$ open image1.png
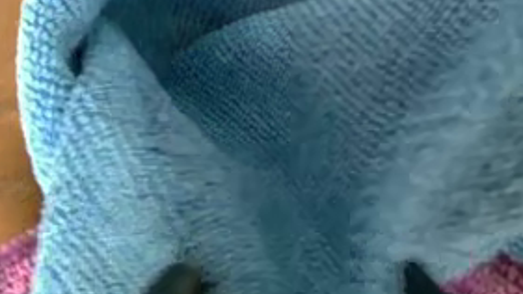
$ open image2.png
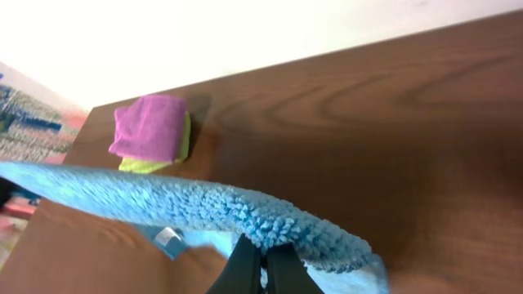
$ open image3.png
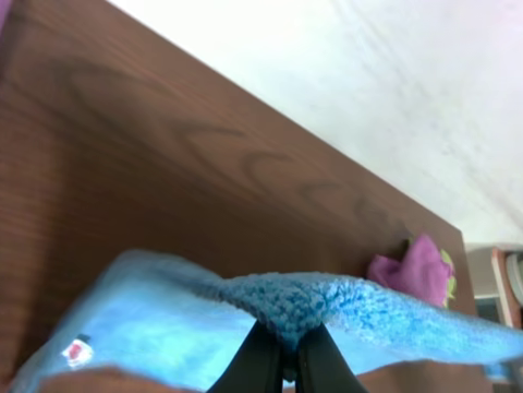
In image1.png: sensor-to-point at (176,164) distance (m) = 0.102
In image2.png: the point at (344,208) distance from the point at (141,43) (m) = 0.519
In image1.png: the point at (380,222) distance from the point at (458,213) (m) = 0.012
